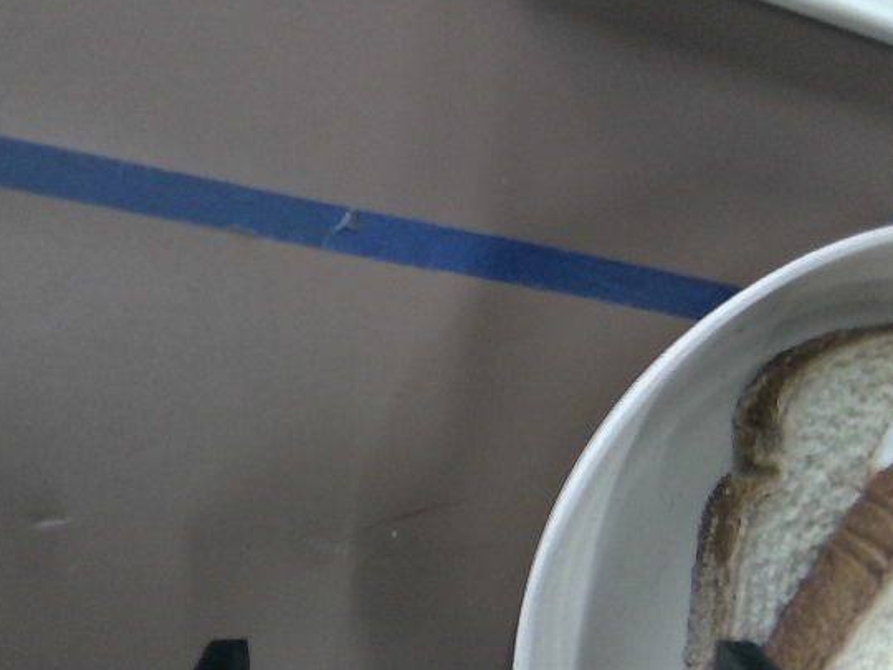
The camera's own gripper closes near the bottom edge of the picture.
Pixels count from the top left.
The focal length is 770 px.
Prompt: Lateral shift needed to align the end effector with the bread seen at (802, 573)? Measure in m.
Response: right by 0.076 m

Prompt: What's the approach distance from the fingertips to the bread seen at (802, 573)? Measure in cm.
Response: 1.7 cm

